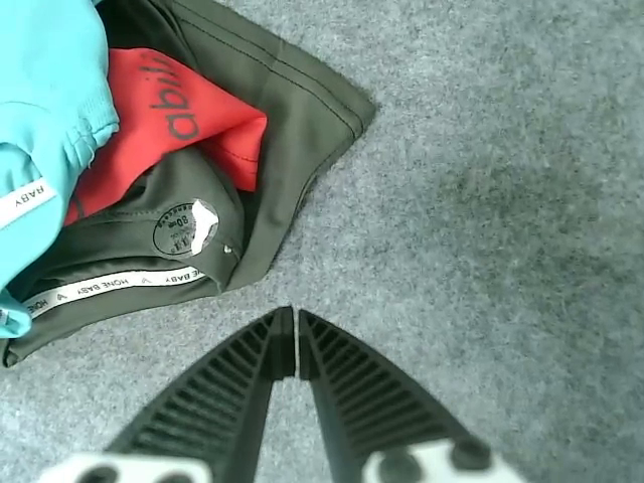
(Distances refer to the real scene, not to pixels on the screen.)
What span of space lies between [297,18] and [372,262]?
13.8 centimetres

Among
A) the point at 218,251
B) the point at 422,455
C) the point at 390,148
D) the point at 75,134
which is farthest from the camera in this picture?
the point at 390,148

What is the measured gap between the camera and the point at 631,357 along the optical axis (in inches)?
8.73

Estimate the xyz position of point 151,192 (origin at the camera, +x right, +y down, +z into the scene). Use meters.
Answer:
(-0.075, -0.022, 0.203)

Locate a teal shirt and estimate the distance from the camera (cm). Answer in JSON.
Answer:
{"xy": [51, 90], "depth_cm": 17.6}

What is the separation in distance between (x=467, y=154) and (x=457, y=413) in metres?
0.13

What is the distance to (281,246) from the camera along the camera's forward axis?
0.798 ft

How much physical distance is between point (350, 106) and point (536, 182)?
10.1 cm

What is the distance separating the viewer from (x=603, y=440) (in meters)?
0.22

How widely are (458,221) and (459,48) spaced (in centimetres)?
9.0

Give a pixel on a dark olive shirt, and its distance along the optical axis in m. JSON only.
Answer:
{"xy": [293, 111], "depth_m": 0.235}

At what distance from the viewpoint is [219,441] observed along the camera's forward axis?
0.08m

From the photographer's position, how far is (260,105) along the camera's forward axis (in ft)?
0.79

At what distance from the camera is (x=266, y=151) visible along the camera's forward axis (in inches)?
9.41

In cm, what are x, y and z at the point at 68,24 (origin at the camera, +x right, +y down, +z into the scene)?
(-10.6, -9.2, 19.1)

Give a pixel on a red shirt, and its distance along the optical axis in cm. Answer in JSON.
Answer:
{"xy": [171, 131], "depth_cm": 18.9}

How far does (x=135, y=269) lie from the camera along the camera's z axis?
216 mm

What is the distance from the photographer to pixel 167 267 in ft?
0.71

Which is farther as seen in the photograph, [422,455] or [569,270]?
[569,270]

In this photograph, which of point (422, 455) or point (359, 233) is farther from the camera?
point (359, 233)
